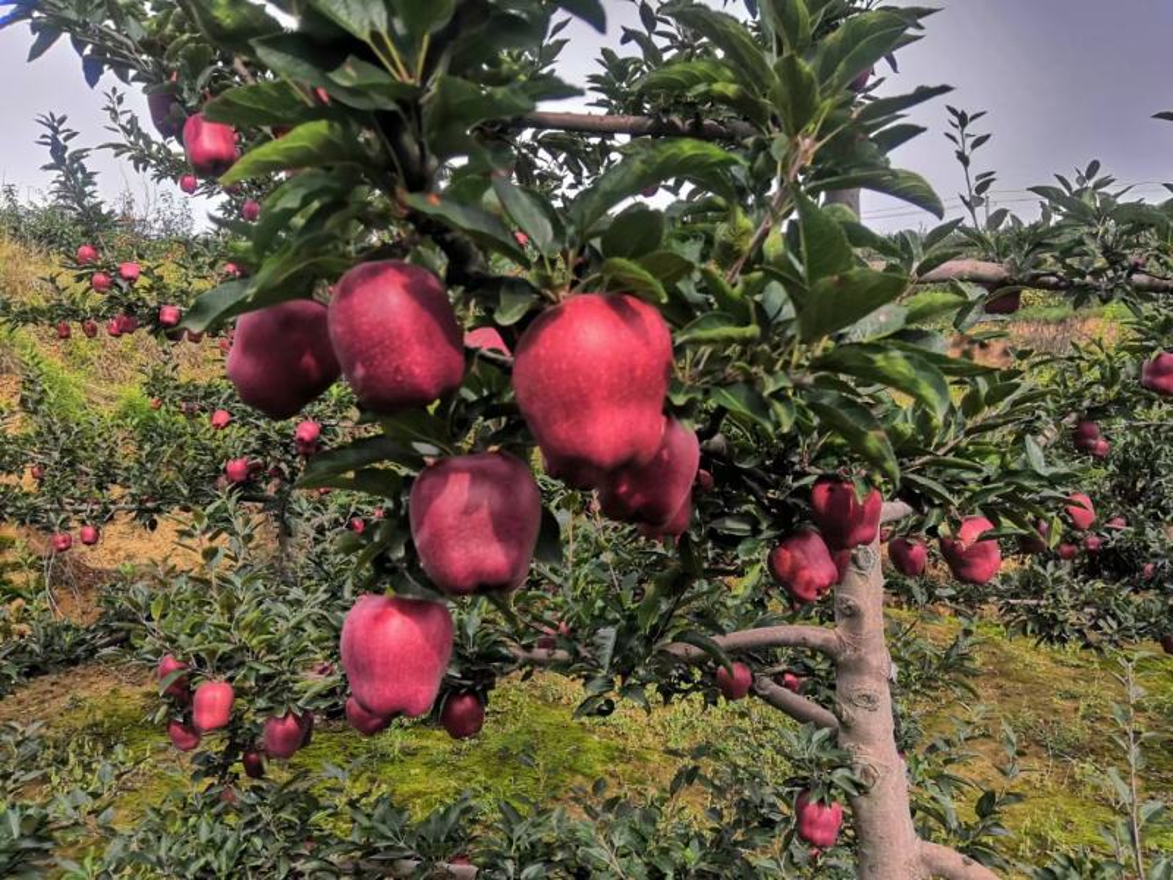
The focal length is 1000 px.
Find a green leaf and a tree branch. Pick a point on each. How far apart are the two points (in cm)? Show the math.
Green leaf: pixel (654, 173), depth ≈ 50.4 cm
Tree branch: pixel (634, 125), depth ≈ 95.4 cm
Gap across the image ≈ 16.7 cm
Depth gap = 95.4 - 50.4 = 45.0 cm
Distance = √(gap across the image² + depth gap²) = √(16.7² + 45.0²) = 48.0 cm
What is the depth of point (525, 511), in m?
0.567
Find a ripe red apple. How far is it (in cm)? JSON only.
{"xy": [594, 385], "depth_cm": 49.9}
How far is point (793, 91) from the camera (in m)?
0.616
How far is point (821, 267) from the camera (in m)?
0.525
